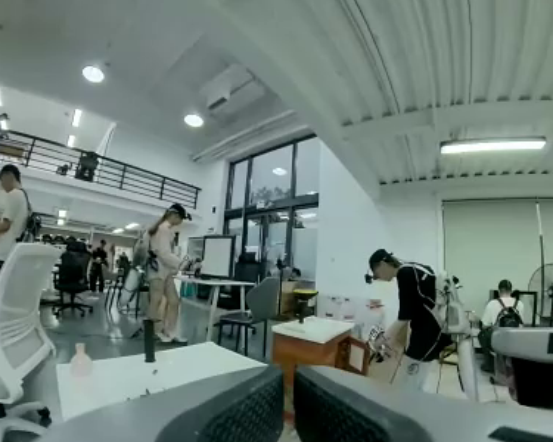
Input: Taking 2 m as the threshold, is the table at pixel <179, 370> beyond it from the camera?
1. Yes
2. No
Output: 2.
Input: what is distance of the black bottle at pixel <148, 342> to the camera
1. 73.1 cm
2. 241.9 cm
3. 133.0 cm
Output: 1.
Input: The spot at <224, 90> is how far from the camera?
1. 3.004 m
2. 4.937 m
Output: 2.
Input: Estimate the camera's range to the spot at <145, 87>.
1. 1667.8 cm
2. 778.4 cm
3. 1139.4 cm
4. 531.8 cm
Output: 4.
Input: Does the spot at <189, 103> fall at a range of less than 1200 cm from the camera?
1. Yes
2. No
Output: 1.
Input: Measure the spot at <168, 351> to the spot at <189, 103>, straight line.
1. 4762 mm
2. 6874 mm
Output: 2.
